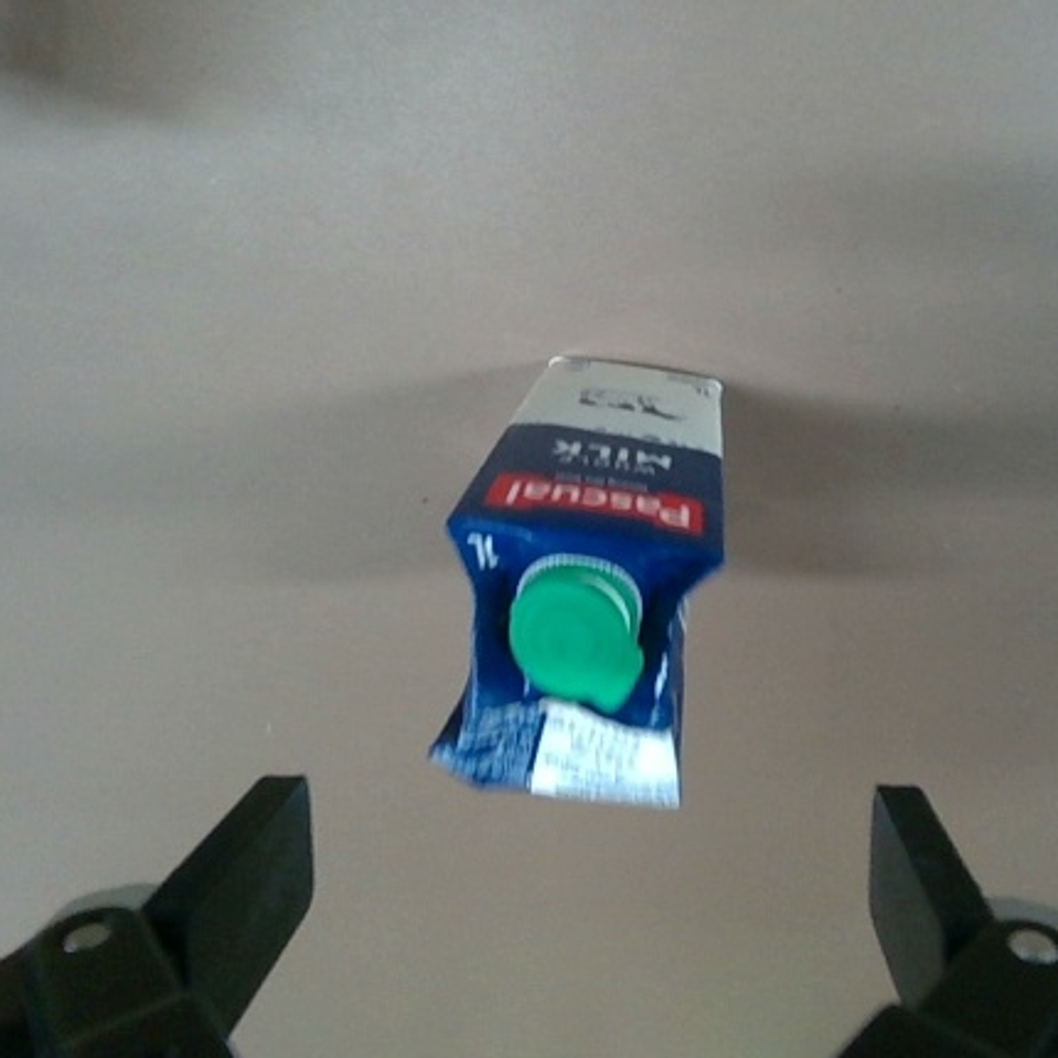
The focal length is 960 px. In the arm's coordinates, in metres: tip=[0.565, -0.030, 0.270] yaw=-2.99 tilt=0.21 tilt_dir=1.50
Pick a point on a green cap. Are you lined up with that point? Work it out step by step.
Green cap: at (576, 604)
Spot straight below the gripper: (622, 651)
Error right in the image ≈ -0.010 m
Error up in the image ≈ 0.012 m
Image right, in the arm's axes = (cos(yaw), sin(yaw)) = (cos(-2.99), sin(-2.99)) = (-0.989, -0.151)
Image up, in the arm's axes = (-sin(yaw), cos(yaw)) = (0.151, -0.989)
Move = error right · image right + error up · image up = -0.010 · (-0.989, -0.151) + 0.012 · (0.151, -0.989) = (0.012, -0.010) m
Target = tip + move = (0.565, -0.030) + (0.012, -0.010) = (0.577, -0.040) m
Distance to move = √(0.012² + (-0.010)²) = 0.016 m
Lined up (within 0.02 m)? 0.016 < 0.02, so yes
